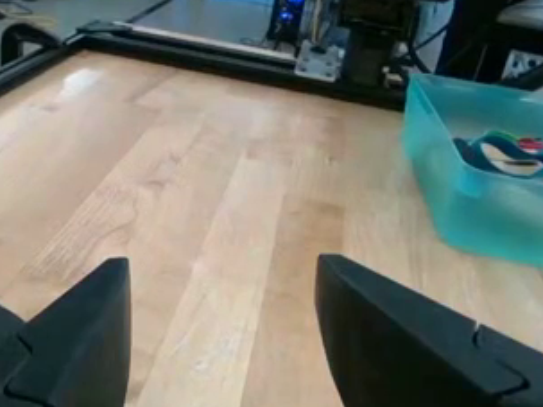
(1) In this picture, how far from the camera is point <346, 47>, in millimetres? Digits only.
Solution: 735
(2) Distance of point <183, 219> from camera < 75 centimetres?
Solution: Yes
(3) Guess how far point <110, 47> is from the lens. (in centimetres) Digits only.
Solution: 73.2
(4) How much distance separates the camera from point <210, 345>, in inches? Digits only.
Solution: 12.3
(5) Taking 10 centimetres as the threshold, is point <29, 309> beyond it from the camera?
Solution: Yes
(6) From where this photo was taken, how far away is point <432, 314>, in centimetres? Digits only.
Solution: 8.4
